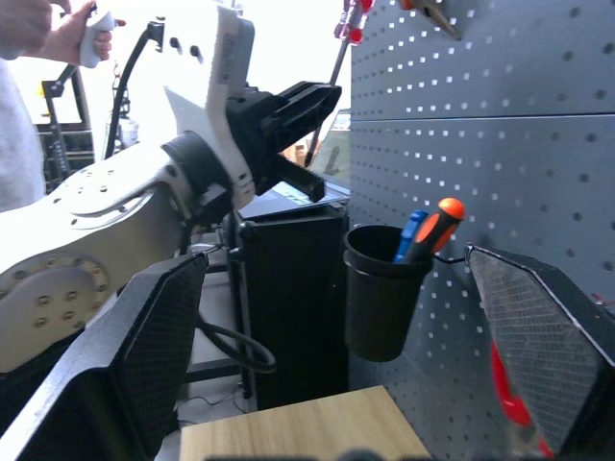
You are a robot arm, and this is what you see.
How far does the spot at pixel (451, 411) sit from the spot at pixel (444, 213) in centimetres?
About 26.7 centimeters.
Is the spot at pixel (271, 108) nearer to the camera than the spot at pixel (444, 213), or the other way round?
The spot at pixel (271, 108).
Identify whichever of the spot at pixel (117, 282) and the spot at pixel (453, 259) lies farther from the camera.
The spot at pixel (453, 259).
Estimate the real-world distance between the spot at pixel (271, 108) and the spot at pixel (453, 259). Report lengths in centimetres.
About 26.5 centimeters.
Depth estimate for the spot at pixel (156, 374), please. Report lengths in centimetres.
About 7.3 centimeters.
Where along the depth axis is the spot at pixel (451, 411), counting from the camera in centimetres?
About 45.7 centimeters.
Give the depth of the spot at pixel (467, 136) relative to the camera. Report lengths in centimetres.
About 35.5 centimeters.
